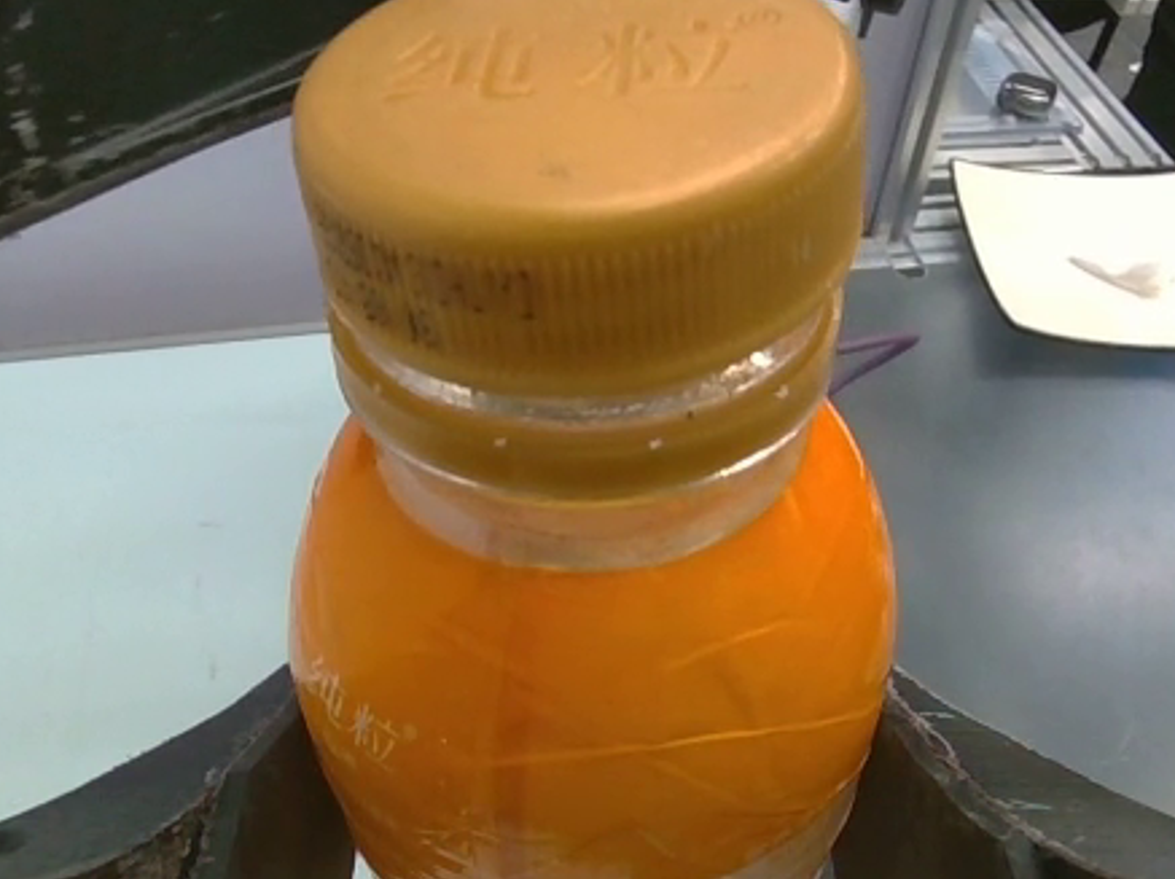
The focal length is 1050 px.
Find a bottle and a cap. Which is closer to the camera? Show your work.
Bottle: at (592, 584), depth ≈ 8.2 cm
Cap: at (582, 162), depth ≈ 6.1 cm
Compare the depths: 6.1 < 8.2
Closer: cap
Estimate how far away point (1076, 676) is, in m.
0.572
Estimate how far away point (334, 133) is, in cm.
6.4
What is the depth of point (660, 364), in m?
0.066
